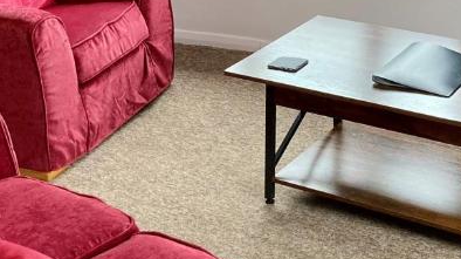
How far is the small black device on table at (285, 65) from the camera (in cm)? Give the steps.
Edge pixels: (267, 64), (307, 64)
True size ≈ 12.7 cm
Apparent size = 307 − 267 = 40 px
Focal length ≈ 1030 px
Distance = focal length × true size ÷ apparent size = 1030 × 12.7 ÷ 40 = 327.0 cm
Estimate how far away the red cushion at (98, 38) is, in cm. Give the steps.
Edge pixels: (71, 48), (143, 16)
True size ≈ 29.6 cm
Apparent size = √((143 − 71)² + (48 − 16)²) = 79 px
Distance = focal length × true size ÷ apparent size = 1030 × 29.6 ÷ 79 = 385.9 cm
